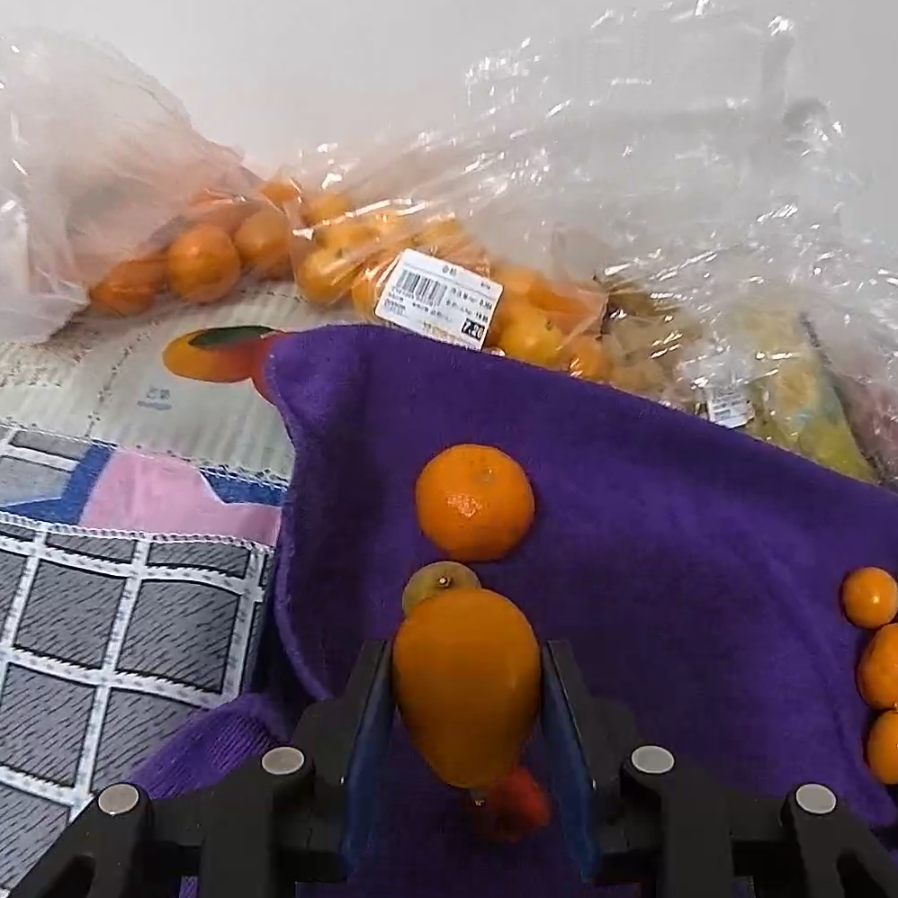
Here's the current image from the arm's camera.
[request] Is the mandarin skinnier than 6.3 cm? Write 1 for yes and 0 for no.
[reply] 1
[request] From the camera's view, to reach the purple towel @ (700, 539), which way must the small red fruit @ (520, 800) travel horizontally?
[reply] right
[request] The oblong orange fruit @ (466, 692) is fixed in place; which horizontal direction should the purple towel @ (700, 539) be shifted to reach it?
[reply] left
